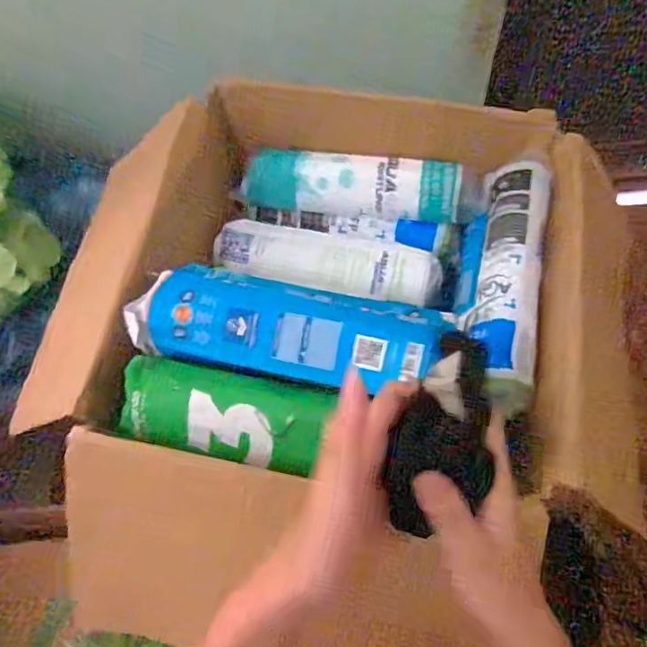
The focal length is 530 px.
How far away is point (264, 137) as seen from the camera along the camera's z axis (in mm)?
680

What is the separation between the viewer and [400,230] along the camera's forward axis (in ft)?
2.21

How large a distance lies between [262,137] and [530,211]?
1.119ft

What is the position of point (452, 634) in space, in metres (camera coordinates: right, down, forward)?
(0.075, 0.180, 0.290)

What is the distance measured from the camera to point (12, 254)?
80.5 centimetres

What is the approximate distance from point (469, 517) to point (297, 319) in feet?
0.76

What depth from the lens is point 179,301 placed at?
475 mm

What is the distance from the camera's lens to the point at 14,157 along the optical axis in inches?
32.21

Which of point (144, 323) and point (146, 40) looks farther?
point (146, 40)

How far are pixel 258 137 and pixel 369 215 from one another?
0.553 feet

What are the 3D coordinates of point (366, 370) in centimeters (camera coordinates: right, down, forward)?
(3.8, 4.1, 44.5)

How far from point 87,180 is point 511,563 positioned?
0.87 m

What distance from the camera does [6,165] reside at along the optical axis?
2.661ft

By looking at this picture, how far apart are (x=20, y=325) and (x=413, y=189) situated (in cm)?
60.2

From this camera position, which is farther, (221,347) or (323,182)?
(323,182)

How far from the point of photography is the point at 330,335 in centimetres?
45.3

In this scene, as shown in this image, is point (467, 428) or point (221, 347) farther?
point (221, 347)

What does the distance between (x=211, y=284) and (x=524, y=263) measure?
30.6cm

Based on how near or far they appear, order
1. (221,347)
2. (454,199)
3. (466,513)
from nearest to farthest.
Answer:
1. (466,513)
2. (221,347)
3. (454,199)

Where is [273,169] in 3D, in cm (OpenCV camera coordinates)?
(-5.9, -19.0, 67.2)

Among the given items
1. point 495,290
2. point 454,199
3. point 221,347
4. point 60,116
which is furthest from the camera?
point 60,116

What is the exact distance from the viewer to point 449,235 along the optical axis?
0.66 metres

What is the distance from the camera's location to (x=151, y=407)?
1.572 feet
